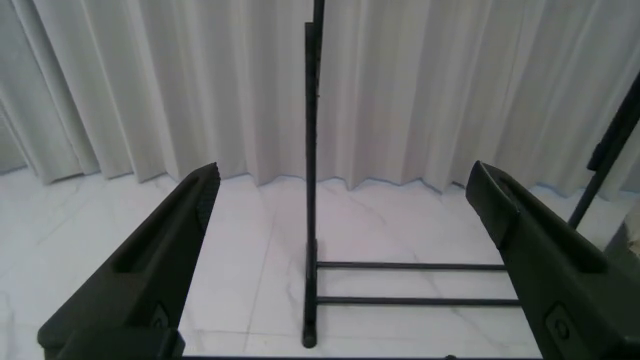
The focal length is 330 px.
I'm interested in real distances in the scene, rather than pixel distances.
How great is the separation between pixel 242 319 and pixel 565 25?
58.55 inches

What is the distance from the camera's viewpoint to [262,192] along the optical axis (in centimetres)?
146.4

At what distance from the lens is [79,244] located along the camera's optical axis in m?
1.15

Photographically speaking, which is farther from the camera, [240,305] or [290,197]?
[290,197]

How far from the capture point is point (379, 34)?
121.3 cm

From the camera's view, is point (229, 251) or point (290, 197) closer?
point (229, 251)

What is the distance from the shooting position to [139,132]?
4.597 ft

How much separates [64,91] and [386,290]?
1.47 m

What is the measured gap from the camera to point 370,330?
34.99 inches

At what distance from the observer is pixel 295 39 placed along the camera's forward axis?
1.24 meters

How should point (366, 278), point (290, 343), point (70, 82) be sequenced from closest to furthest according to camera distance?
point (290, 343)
point (366, 278)
point (70, 82)

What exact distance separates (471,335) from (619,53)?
1.17m

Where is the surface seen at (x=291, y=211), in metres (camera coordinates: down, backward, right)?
(0.120, -1.345, -0.107)

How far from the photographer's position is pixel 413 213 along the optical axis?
4.466 feet

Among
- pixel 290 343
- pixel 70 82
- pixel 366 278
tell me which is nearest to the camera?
pixel 290 343

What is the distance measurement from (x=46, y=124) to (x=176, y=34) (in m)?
0.71

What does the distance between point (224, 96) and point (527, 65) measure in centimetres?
120.0

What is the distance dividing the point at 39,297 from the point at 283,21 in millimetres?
1206

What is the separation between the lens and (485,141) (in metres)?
1.39

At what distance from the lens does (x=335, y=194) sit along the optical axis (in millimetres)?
1459

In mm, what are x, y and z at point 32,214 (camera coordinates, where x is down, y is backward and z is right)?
(127, -1280, -1134)

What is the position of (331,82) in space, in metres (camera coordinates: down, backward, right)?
(-0.403, -1.312, 0.056)
